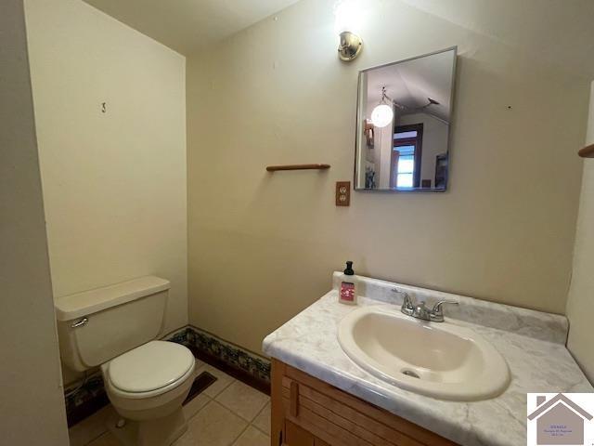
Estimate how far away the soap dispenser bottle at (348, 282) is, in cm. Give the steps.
Edge pixels: (347, 260), (347, 304)
True span ≈ 18.7 cm
Apparent span = 304 - 260 = 44 px
Focal length ≈ 240 px
Depth = focal length * true span / apparent span = 240 * 18.7 / 44 = 102.0 cm
